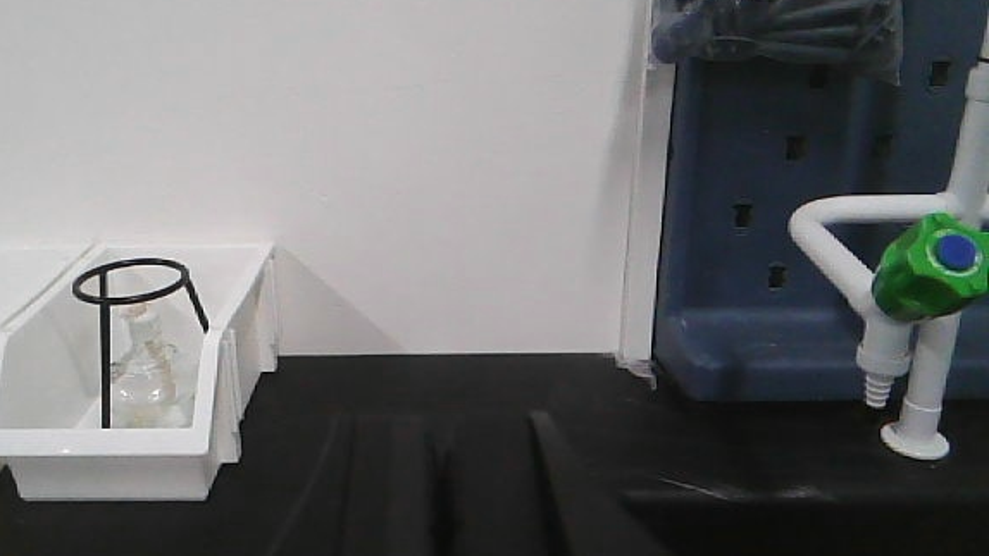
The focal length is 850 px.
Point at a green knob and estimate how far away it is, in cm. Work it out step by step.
Position in the image: (929, 265)
Endpoints: (930, 214), (930, 317)
Size in pixels = 317 - 214 = 103 px
True size: about 4.7 cm
Depth = focal length * true size / size in pixels = 850 * 4.7 / 103 = 38.8 cm
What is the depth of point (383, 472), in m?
0.099
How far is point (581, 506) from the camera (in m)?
0.091
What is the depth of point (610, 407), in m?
0.695
